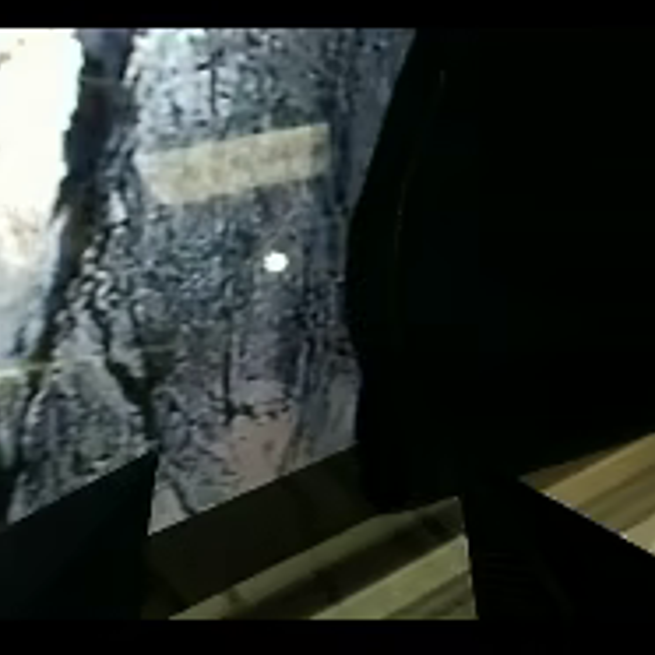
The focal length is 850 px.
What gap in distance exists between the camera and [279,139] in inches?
7.64

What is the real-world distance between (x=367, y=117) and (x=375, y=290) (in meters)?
0.046

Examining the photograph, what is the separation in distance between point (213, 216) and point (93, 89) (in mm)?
41

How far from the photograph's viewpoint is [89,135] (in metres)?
0.167

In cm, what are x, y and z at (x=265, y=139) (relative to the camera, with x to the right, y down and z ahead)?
(-1.4, -4.3, 19.2)

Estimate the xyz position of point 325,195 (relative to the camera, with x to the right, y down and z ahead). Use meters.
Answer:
(0.000, -0.033, 0.209)

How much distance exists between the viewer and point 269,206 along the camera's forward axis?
20.1 cm

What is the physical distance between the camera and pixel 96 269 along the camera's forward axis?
182 mm

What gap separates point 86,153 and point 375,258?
8.3 cm

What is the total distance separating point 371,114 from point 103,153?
0.223ft

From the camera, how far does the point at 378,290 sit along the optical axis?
0.226 meters

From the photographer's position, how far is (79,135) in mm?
166

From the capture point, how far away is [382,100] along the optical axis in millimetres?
206

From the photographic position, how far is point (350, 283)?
0.736 ft

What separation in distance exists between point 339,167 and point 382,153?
1.2cm

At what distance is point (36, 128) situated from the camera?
0.527ft

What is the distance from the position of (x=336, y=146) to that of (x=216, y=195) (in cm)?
3.3

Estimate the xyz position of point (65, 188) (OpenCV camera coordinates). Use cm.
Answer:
(-5.3, -2.8, 16.9)
